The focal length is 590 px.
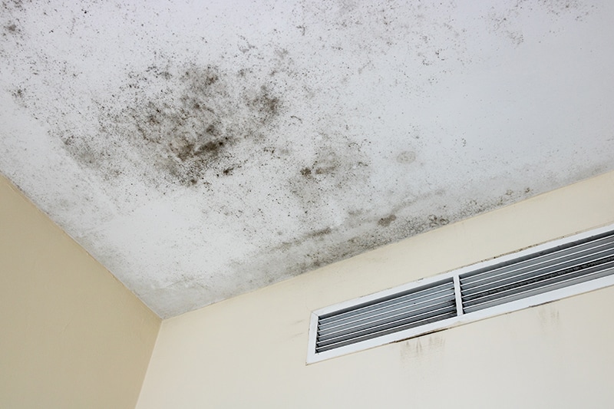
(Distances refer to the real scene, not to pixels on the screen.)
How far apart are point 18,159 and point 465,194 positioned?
207 centimetres

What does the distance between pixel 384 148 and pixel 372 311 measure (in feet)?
2.45

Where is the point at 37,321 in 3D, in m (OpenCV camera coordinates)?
(-1.24, 0.54, 2.70)

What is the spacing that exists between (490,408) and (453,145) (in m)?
1.07

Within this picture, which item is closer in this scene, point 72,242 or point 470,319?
point 470,319

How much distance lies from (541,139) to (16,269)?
239 centimetres

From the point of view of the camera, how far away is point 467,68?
2295 millimetres

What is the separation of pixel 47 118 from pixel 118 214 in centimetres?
57

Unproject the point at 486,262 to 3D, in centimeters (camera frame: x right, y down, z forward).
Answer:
(77, 25, 252)

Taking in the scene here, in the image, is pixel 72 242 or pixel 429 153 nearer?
pixel 429 153

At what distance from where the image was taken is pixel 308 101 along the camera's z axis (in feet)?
7.97

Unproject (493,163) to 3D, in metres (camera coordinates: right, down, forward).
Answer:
(0.81, -0.18, 2.54)

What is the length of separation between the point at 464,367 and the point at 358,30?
134 centimetres

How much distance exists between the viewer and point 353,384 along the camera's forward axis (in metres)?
2.43

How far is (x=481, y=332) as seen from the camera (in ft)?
7.47

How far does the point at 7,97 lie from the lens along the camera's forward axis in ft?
8.33

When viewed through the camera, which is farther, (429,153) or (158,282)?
(158,282)

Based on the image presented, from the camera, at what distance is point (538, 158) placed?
8.22 feet

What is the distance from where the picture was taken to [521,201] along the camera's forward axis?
264cm

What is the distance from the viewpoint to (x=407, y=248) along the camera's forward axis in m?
2.82

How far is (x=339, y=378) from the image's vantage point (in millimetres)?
2496
